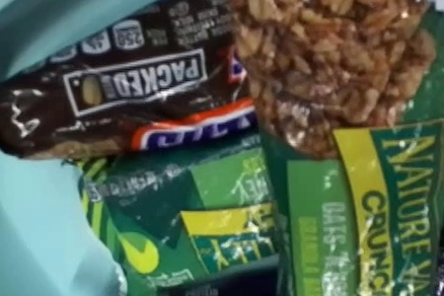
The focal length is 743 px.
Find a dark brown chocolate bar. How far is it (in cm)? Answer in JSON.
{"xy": [140, 73], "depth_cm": 19.8}
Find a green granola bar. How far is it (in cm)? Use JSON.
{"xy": [352, 227], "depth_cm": 18.4}
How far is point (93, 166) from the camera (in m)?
0.21
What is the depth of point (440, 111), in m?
0.17
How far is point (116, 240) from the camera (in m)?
0.22
